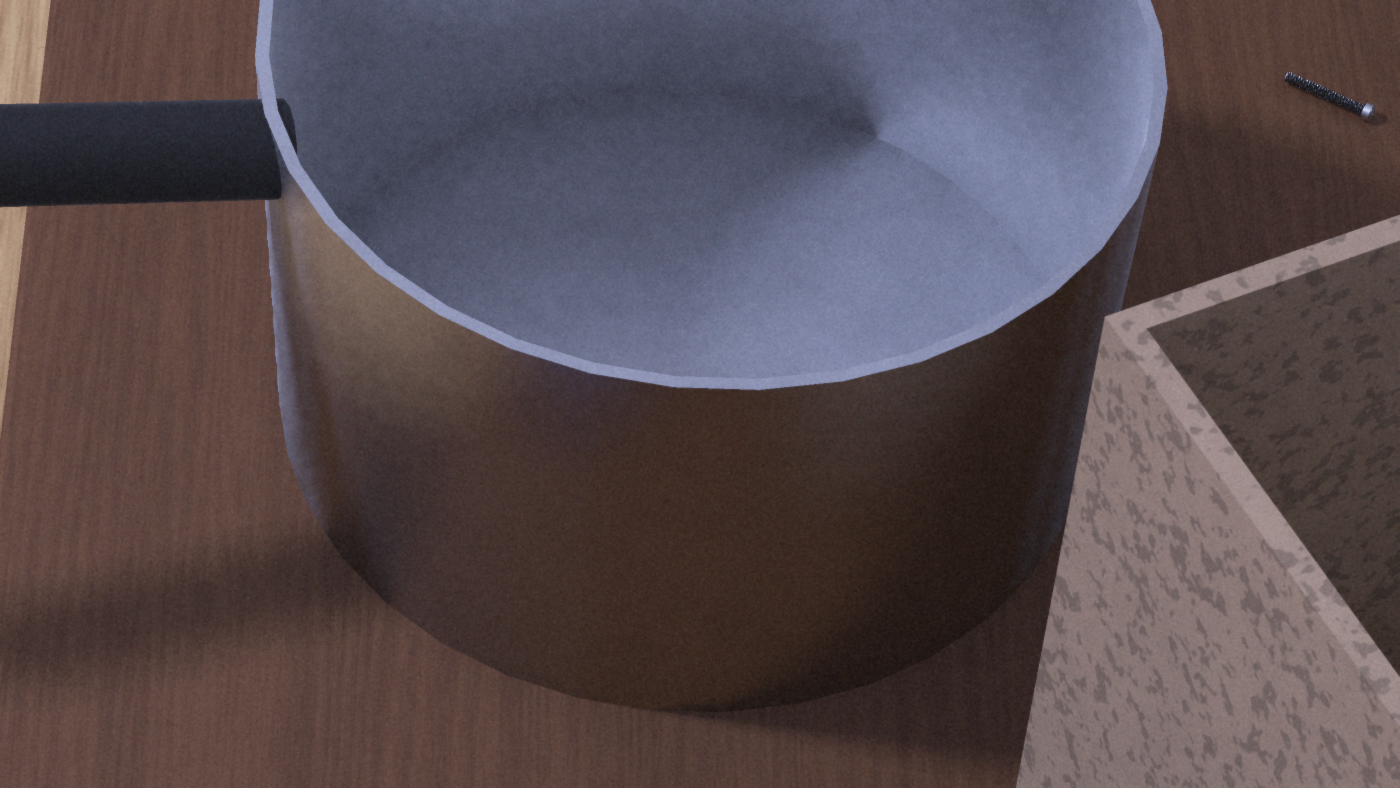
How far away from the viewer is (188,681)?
3.212 ft

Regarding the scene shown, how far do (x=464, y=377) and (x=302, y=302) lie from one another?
0.192 ft

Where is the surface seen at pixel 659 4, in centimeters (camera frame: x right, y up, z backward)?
(-1.0, 9.6, -107.9)

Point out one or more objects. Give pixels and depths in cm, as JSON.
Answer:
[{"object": "bolt", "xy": [1332, 96], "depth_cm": 111.5}]

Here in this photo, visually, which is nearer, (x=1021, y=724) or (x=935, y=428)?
(x=935, y=428)

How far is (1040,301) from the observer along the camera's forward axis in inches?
35.93

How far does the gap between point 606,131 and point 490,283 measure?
59 mm

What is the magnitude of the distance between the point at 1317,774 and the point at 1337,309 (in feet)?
0.303

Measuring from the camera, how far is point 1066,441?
3.216 ft

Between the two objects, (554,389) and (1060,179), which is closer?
(554,389)

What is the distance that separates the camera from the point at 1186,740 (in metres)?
0.794

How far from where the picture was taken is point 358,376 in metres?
0.943

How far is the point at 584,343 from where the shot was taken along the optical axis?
1.046 meters

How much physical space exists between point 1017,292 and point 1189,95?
0.088 m

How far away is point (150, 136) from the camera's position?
36.41 inches

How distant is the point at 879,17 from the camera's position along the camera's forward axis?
3.501 feet

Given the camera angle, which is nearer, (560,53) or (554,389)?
(554,389)

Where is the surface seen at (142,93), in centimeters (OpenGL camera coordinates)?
(-14.0, 7.6, -109.7)
